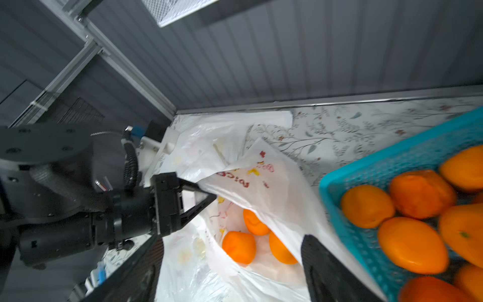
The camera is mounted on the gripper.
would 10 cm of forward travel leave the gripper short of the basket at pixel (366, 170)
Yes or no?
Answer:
Yes
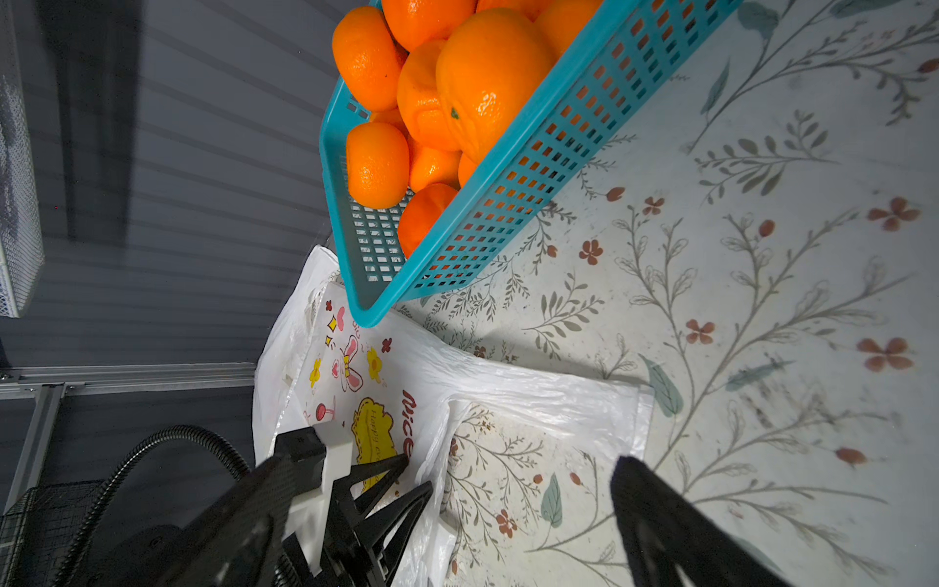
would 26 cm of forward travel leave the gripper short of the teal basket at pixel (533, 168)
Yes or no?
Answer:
No
